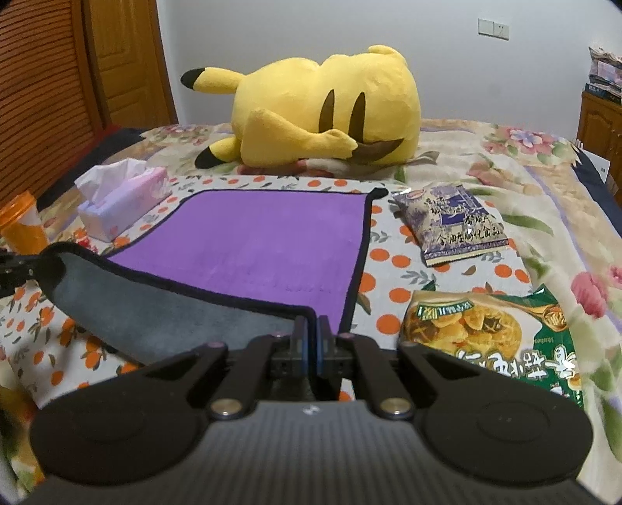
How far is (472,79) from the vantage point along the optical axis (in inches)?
43.14

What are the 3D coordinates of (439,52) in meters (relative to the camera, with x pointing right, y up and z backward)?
(0.634, 1.017, -1.069)

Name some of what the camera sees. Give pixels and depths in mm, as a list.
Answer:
- green snack bag (494, 342): 157 mm
- purple snack bag (451, 221): 287 mm

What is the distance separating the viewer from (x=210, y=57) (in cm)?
139.0

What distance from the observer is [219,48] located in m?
1.343

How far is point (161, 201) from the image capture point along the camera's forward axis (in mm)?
453

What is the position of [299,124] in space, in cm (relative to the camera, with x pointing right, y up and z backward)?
(-2.4, 23.5, -48.0)

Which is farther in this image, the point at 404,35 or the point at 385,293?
the point at 404,35

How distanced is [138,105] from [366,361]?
192.4 centimetres

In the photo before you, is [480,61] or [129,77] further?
[129,77]

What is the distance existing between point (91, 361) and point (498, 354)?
339 mm

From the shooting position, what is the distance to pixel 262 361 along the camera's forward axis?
7.9cm

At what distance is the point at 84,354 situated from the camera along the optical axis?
0.681ft

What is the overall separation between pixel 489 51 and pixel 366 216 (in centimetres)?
141.6

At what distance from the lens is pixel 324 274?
0.901 feet

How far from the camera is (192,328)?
159 mm

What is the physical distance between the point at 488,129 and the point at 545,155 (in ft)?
0.599

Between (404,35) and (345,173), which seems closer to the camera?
(345,173)
